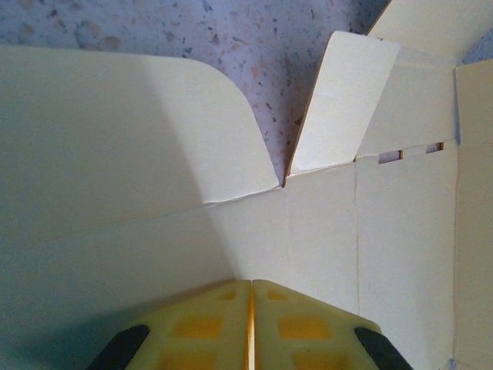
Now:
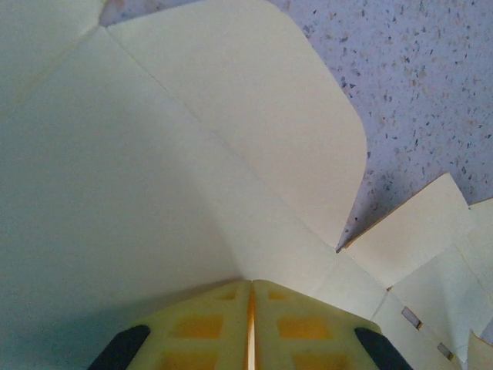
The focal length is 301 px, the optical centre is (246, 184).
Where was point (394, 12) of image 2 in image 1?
out of view
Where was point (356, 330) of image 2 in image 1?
on the gripper
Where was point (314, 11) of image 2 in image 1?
out of view
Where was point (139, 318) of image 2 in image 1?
on the gripper
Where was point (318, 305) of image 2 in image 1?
on the gripper
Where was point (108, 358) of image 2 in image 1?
on the gripper
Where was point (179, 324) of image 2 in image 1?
on the gripper
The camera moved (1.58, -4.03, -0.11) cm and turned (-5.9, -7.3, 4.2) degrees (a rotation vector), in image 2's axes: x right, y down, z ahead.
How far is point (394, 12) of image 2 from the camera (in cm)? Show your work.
Same point in image 1: out of view, so can't triangulate
Depth by eye ~ 11.2 cm
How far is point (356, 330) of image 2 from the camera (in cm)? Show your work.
Same point in image 1: it moves with the camera, so can't triangulate
Depth by eye ~ 6.1 cm
